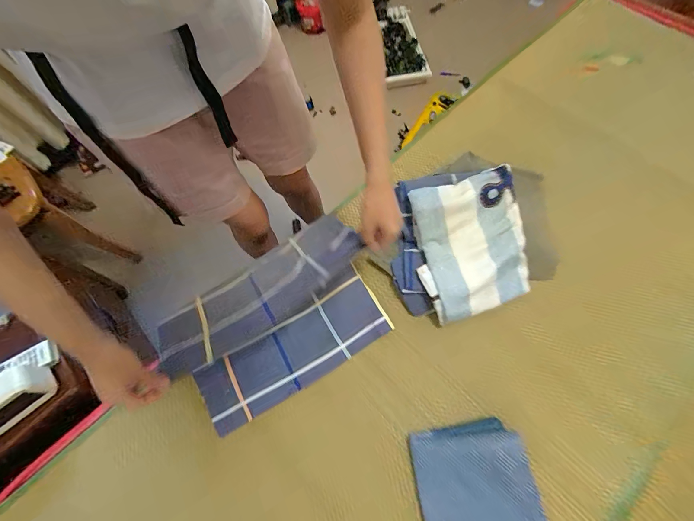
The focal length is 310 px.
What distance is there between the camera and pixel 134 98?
40.1cm

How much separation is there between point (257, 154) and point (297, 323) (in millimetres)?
345

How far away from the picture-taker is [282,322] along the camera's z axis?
62.1 centimetres

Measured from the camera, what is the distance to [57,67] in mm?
356

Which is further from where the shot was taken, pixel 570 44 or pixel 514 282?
pixel 570 44

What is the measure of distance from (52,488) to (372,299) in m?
0.739

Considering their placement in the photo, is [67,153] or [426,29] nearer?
[67,153]

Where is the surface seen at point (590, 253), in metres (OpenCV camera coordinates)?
(0.900, -0.026, 1.159)

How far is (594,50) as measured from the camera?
3.670 ft

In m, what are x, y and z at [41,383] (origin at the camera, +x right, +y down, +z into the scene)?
(-0.523, 0.211, 0.539)

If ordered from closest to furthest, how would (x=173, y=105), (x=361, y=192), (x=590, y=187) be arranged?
(x=173, y=105) → (x=361, y=192) → (x=590, y=187)

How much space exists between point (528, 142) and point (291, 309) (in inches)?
54.57

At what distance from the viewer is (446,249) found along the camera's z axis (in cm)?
61.7

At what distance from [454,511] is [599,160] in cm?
123.4

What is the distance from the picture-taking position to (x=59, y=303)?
399mm

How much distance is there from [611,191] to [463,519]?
1165mm

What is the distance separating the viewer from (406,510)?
1.693 feet

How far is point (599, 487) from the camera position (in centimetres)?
51.1

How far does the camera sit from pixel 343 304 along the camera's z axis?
2.079 ft

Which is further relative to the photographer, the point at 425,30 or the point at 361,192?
the point at 425,30

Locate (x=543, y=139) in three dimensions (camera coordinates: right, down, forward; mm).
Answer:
(864, -531, 1377)

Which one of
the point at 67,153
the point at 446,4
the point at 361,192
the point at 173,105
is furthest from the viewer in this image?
the point at 446,4

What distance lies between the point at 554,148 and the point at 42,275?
1.608 metres
